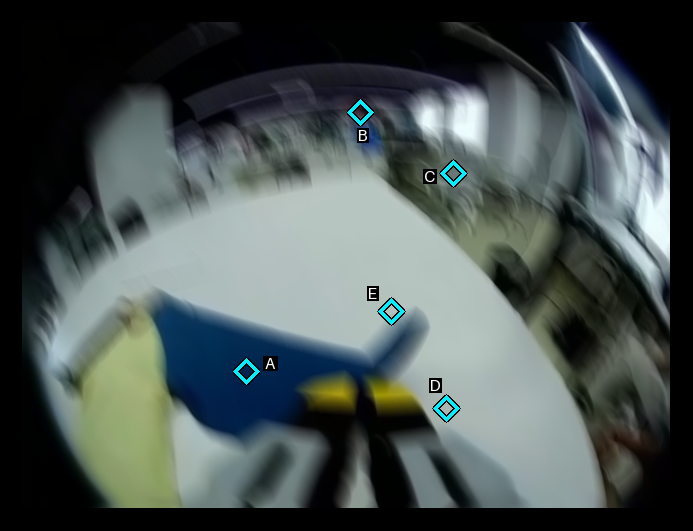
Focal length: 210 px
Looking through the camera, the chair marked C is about 6 feet away.
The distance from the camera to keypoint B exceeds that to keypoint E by 15 feet.
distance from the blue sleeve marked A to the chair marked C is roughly 7 feet
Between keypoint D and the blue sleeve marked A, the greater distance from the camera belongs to the blue sleeve marked A.
